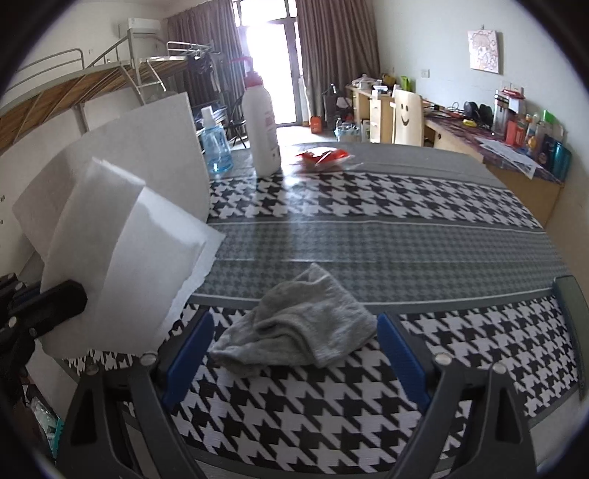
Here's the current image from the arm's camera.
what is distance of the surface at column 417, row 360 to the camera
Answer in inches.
2.7
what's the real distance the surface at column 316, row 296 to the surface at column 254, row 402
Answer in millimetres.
87
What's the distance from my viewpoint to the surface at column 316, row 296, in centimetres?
16.3
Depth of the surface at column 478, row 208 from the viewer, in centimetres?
24.1
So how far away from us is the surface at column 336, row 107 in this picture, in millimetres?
2620
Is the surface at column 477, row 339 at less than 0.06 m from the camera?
nope
